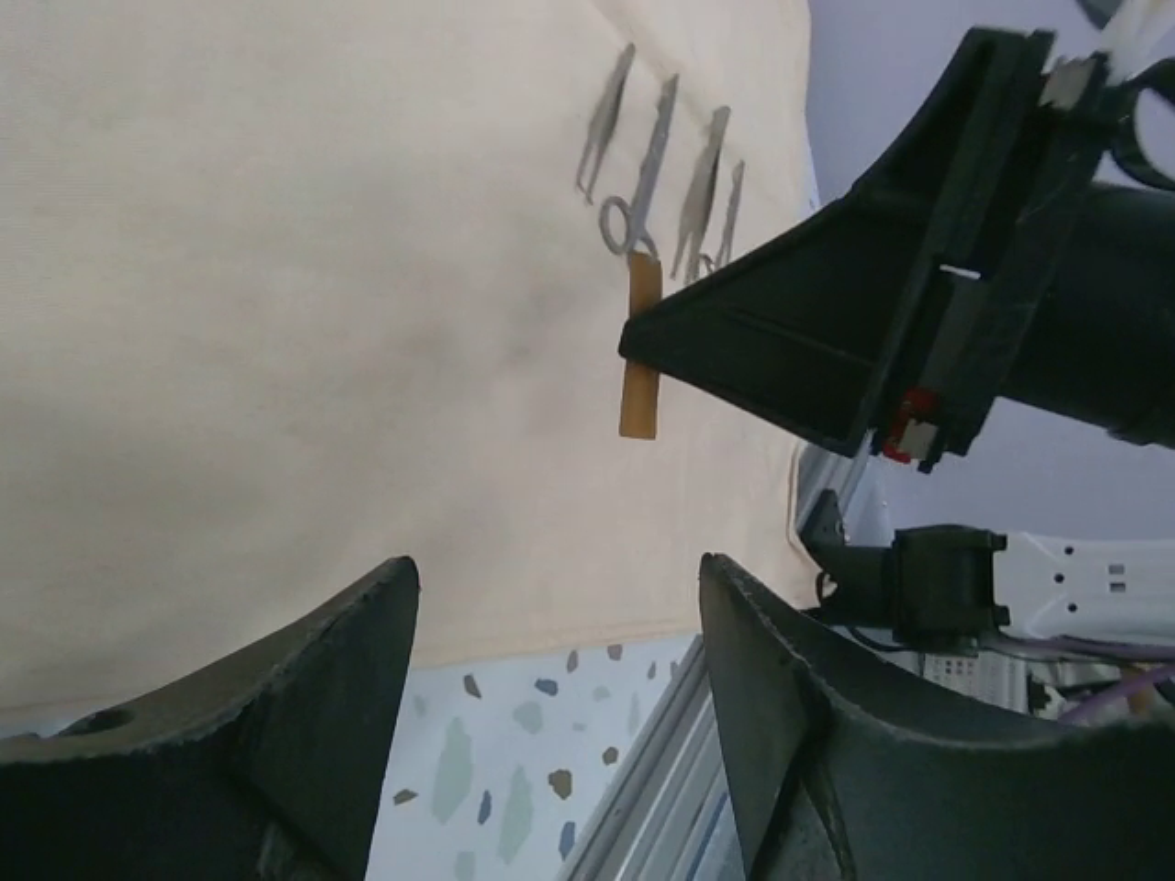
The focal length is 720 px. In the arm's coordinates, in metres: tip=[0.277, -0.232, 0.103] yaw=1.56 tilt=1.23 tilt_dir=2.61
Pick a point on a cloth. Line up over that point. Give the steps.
Cloth: pixel (316, 292)
Going straight down, the gripper lands at: (298, 553)
Error right in the image ≈ 0.000 m
Error up in the image ≈ 0.076 m
Image right, in the arm's axes = (cos(yaw), sin(yaw)) = (cos(1.56), sin(1.56)) = (0.011, 1.000)
Image up, in the arm's axes = (-sin(yaw), cos(yaw)) = (-1.000, 0.011)
Move = error right × image right + error up × image up = 0.000 × (0.011, 1.000) + 0.076 × (-1.000, 0.011) = (-0.076, 0.001) m
Goal = tip + move = (0.277, -0.232) + (-0.076, 0.001) = (0.201, -0.231) m
Distance to move = √((-0.076)² + 0.001²) = 0.076 m
Lined up already (within 0.02 m)? 0.076 ≥ 0.02, so no
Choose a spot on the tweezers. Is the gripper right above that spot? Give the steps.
Tweezers: pixel (700, 197)
Going straight down, the gripper lands at: (298, 553)
Error right in the image ≈ 0.258 m
Error up in the image ≈ 0.210 m
Image right, in the arm's axes = (cos(yaw), sin(yaw)) = (cos(1.56), sin(1.56)) = (0.011, 1.000)
Image up, in the arm's axes = (-sin(yaw), cos(yaw)) = (-1.000, 0.011)
Move = error right × image right + error up × image up = 0.258 × (0.011, 1.000) + 0.210 × (-1.000, 0.011) = (-0.207, 0.260) m
Goal = tip + move = (0.277, -0.232) + (-0.207, 0.260) = (0.070, 0.028) m
Distance to move = √((-0.207)² + 0.260²) = 0.332 m
Lined up (within 0.02 m)? 0.332 ≥ 0.02, so no
